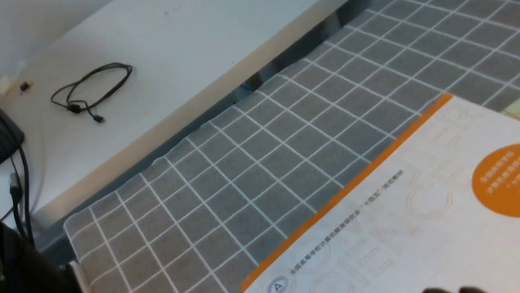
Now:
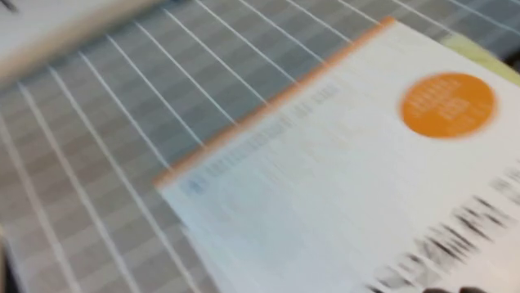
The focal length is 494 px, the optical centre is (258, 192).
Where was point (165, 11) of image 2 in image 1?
[233, 107]
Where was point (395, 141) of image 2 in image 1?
[469, 221]
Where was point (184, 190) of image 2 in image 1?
[264, 288]
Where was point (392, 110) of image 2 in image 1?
[461, 188]
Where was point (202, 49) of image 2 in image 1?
[272, 138]
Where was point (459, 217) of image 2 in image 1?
out of view
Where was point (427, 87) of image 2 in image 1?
[495, 160]
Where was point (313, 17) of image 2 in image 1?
[375, 93]
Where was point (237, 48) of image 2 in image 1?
[305, 133]
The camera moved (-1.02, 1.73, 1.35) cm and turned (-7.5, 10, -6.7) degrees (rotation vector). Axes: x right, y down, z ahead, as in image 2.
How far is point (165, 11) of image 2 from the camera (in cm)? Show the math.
Same point in image 1: (233, 107)
Lens distortion: small
Corrected for the turn = (233, 107) rotated by (7.5, -10, 6.7) degrees = (157, 28)
Shift in y = 28 - 11 = 17 px
Pixels from centre = 28 - 192 = -164 px
Depth = (focal length * move down - pixels from centre * move ahead) / shift = (494 * 1.73 - (-164) * 1.35) / 17 = (854.62 - (-221.4)) / 17 = 1076.02 / 17 = 63.3 cm
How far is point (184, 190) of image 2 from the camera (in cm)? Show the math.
Same point in image 1: (264, 288)
Lens distortion: small
Corrected for the turn = (264, 288) rotated by (7.5, -10, 6.7) degrees = (170, 218)
Shift in y = 218 - 190 = 28 px
Pixels from centre = 218 - 192 = 26 px
Depth = (focal length * move down - pixels from centre * move ahead) / shift = (494 * 1.73 - 26 * 1.35) / 28 = (854.62 - 35.1) / 28 = 819.52 / 28 = 29.3 cm
